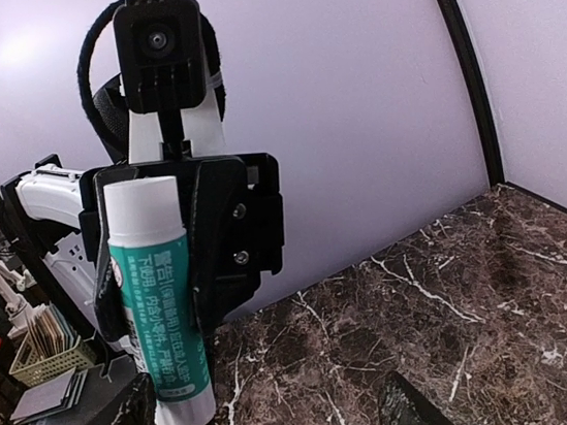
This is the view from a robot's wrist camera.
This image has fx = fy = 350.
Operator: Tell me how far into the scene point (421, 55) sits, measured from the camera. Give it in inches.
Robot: 24.7 in.
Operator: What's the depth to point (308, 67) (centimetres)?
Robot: 59.9 cm.
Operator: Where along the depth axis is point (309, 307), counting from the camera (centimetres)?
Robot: 63.6 cm.
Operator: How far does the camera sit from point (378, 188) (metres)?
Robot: 0.699 m.
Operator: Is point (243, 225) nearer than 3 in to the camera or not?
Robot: No.
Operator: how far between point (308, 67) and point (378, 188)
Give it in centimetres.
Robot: 27.5 cm.
